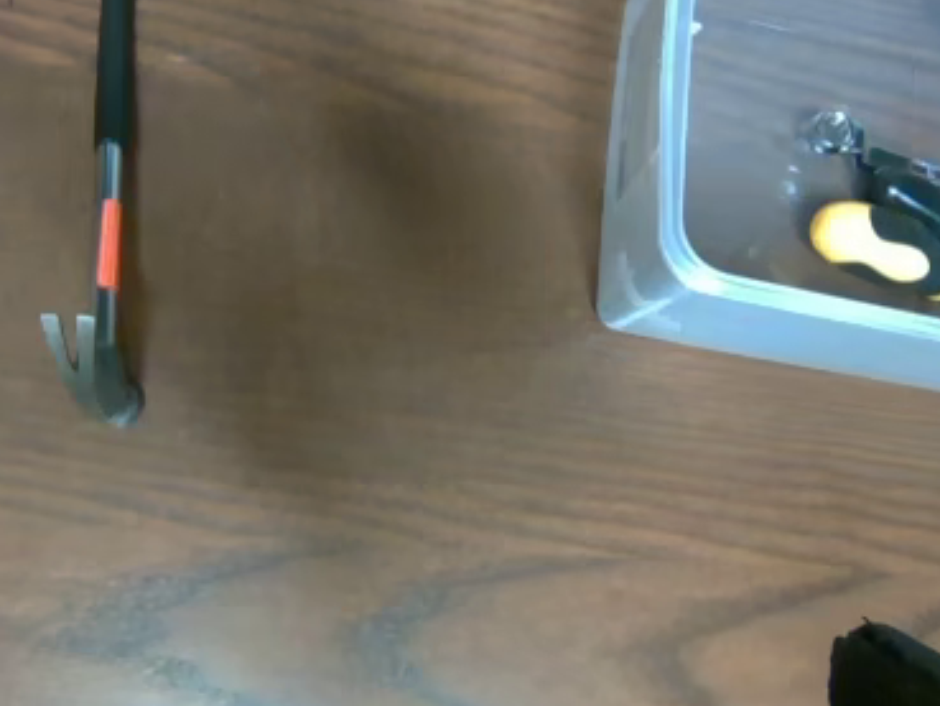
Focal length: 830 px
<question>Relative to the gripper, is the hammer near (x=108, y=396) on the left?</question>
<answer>Yes.</answer>
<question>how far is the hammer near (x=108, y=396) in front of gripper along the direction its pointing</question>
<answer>About 0.194 m, forward only.</answer>
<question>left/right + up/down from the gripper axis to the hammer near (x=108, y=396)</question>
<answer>Move the gripper 0.116 m left and 0.067 m down.</answer>
